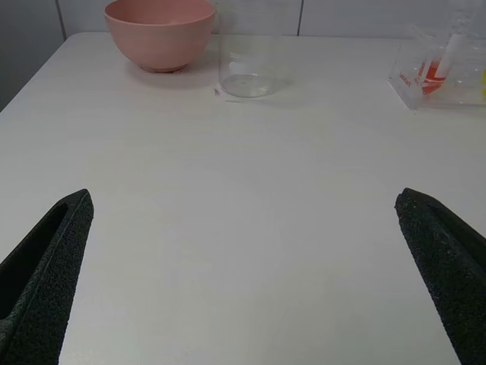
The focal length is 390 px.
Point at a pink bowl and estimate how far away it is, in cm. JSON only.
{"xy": [160, 29], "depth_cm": 46.0}
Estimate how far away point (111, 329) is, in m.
0.252
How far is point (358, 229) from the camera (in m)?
0.318
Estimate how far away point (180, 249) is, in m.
0.302
